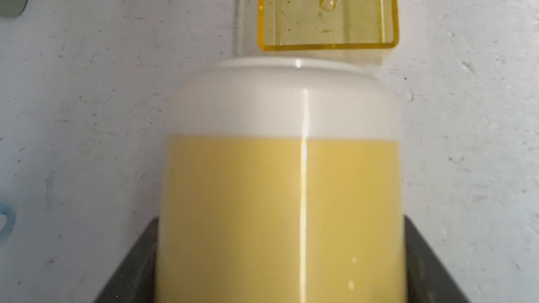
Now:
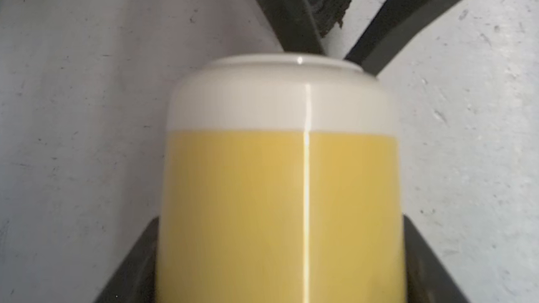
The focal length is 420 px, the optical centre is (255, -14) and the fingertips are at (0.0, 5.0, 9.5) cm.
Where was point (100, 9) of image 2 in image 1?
out of view
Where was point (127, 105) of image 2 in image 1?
[161, 64]
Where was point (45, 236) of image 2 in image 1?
[88, 185]
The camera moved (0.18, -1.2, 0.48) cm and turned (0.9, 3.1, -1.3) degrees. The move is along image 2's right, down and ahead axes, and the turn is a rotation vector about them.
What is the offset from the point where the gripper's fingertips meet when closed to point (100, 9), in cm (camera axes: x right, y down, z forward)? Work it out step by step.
In image 1: out of view, so can't triangulate
Estimated depth ≈ 17.4 cm
Right of the camera = (x − centre x) × depth ÷ focal length = (100 − 255) × 17.4 ÷ 420 = -6.4 cm
Down from the camera = (y − centre y) × depth ÷ focal length = (9 − (-14)) × 17.4 ÷ 420 = 1.0 cm
Offset = (right, down, depth) − fingertips = (-6.4, 1.0, 17.4) − (0.0, 5.0, 9.5) = (-6.4, -4.0, 7.9) cm
If I closed now, would that point be between the fingertips? no
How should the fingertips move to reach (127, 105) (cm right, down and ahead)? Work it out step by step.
In image 1: (161, 64)
Lens distortion: small
With the camera's turn undone = (161, 64) rotated by (-0.9, -3.1, 1.3) degrees = (135, 70)
Disparity in y = 70 − 105 = -35 px
Pixels from centre = 70 − (-14) = 84 px
Depth = (focal length × move down − pixels from centre × move ahead) ÷ disparity = (420 × (-1.2) − 84 × 0.48) ÷ (-35) = (-504 − 40.32) ÷ (-35) = -544.32 ÷ (-35) = 15.6 cm
Right of the camera ≈ -4.8 cm
Down from the camera ≈ 4.1 cm
Offset = (right, down, depth) − fingertips = (-4.8, 4.1, 15.6) − (0.0, 5.0, 9.5) = (-4.8, -0.9, 6.1) cm
If I closed now, would that point be between the fingertips? no
